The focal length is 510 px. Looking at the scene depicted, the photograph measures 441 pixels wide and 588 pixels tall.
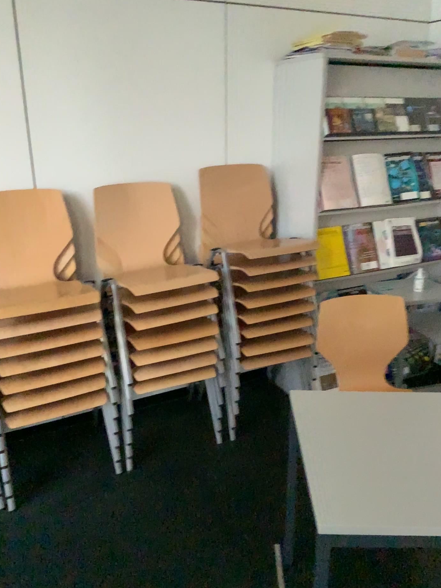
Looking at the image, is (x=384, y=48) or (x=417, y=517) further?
(x=384, y=48)

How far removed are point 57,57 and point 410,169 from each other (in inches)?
75.1

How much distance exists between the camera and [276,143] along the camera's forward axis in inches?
108

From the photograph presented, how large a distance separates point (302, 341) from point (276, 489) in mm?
731

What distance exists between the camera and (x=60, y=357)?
2.10m

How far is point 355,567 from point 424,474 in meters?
0.83

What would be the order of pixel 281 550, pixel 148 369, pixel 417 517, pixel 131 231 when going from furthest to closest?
pixel 131 231, pixel 148 369, pixel 281 550, pixel 417 517

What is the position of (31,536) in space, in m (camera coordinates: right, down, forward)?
(-0.76, 0.98, 2.05)

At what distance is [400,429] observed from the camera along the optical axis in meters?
1.48

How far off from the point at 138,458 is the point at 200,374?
54 cm

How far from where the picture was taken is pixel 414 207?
2.91m

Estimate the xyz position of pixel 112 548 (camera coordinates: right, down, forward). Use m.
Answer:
(-0.42, 0.99, 1.99)

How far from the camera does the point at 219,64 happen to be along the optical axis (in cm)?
257

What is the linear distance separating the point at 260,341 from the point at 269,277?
0.33 metres

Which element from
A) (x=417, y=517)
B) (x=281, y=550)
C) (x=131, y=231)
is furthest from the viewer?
(x=131, y=231)

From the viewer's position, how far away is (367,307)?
2.35m

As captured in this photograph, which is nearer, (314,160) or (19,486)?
(19,486)

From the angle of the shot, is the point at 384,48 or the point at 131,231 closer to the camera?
the point at 131,231

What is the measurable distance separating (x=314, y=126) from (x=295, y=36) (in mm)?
541

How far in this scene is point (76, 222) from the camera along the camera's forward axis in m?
2.46

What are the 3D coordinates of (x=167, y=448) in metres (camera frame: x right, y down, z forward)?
(-0.27, 0.79, 2.58)

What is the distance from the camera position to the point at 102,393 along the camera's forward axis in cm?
227

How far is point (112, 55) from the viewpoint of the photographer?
2.32 metres
